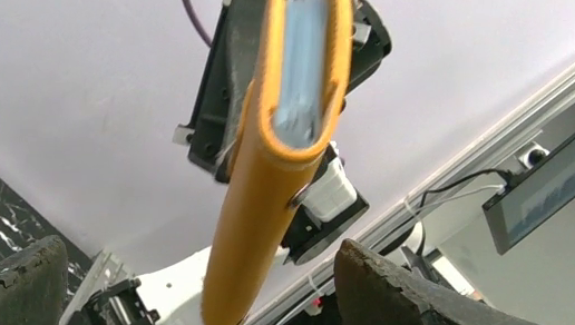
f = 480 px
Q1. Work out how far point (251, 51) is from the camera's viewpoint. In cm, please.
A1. Around 22.4 cm

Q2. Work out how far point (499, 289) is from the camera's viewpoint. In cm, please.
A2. Around 338.6 cm

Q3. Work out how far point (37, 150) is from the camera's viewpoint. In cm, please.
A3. Around 75.3 cm

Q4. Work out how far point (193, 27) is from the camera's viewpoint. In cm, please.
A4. Around 72.6 cm

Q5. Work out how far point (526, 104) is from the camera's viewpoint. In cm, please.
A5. Around 81.9 cm

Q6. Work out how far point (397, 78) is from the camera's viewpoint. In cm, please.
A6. Around 79.3 cm

